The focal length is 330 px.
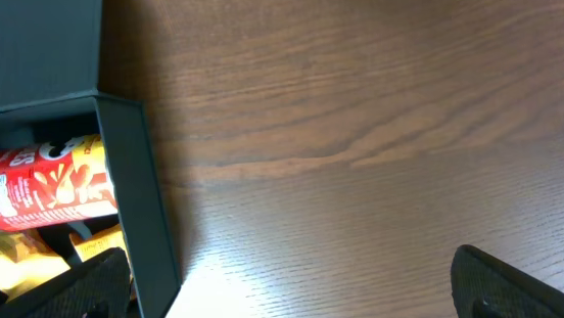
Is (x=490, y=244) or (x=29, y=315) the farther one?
(x=490, y=244)

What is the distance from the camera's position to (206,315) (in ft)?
1.056

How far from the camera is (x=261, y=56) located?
11.95 inches

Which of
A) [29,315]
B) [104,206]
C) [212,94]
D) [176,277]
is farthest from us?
[212,94]

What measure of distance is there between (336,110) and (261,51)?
0.089 m

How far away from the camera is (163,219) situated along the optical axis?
0.915ft

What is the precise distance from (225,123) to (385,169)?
0.159 m

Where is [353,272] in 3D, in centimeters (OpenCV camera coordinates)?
(7.0, 11.1, 32.6)

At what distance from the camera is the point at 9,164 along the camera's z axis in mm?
223

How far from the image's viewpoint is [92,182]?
22.0 cm

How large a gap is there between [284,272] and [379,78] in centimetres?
20.7

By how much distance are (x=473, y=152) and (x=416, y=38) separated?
0.125 metres

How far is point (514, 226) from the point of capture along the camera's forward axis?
0.331m

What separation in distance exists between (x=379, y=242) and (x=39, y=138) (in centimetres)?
32.9

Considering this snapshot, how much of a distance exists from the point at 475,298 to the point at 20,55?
28.9 cm

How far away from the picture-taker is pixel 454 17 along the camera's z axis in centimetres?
31.0

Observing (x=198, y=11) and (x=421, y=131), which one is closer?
(x=198, y=11)

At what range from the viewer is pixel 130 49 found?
0.297 metres

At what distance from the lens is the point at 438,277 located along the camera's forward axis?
33.1 cm

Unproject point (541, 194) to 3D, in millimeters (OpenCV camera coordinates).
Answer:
(261, 36, 329)

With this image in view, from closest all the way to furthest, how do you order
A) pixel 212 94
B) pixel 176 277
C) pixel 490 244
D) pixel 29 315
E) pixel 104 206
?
1. pixel 29 315
2. pixel 104 206
3. pixel 176 277
4. pixel 212 94
5. pixel 490 244

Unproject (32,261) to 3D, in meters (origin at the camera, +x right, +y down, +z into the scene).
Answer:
(-0.196, 0.080, 0.262)
